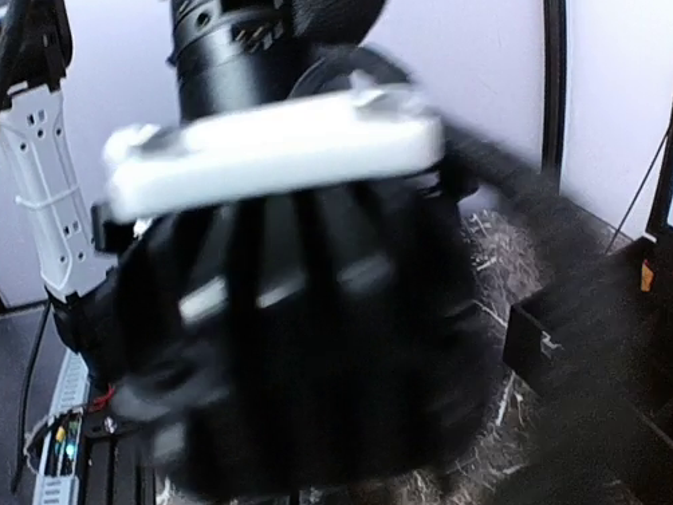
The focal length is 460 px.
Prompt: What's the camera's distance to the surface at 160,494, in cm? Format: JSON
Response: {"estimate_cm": 35.6}

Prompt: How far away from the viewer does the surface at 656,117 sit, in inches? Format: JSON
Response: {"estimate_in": 21.5}

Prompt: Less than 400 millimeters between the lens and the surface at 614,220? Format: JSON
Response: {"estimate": false}

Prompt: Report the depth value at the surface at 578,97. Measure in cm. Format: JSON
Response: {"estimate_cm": 69.6}

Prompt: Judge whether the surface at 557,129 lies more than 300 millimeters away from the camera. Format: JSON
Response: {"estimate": true}

